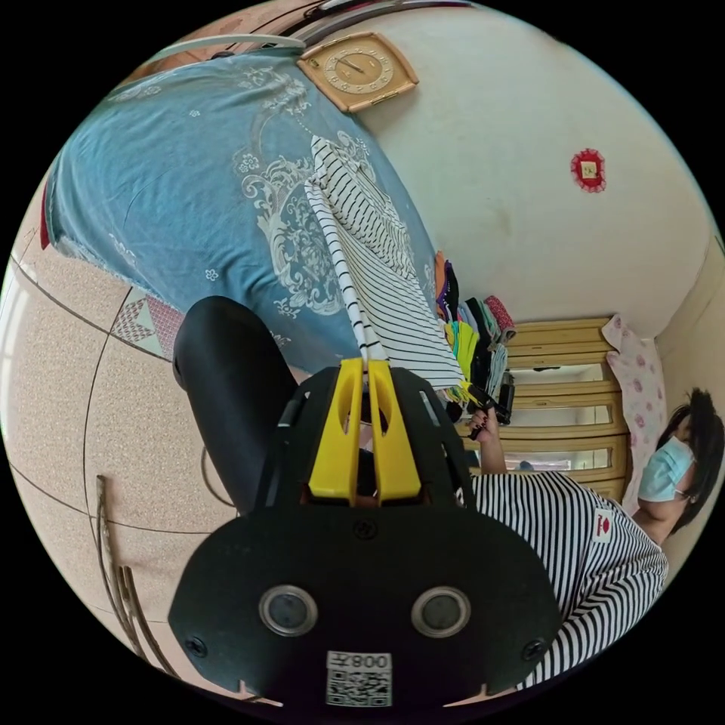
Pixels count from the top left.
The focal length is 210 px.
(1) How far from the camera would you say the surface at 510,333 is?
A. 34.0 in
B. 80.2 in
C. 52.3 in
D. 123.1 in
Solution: B. 80.2 in
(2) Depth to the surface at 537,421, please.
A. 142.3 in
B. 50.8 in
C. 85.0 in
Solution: C. 85.0 in
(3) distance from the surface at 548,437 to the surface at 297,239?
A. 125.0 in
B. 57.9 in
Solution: A. 125.0 in
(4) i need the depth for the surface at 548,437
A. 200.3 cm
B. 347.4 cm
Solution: A. 200.3 cm
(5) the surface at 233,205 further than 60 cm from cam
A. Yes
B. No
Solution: B. No
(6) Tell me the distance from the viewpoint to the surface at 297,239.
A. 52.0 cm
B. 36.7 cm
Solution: A. 52.0 cm
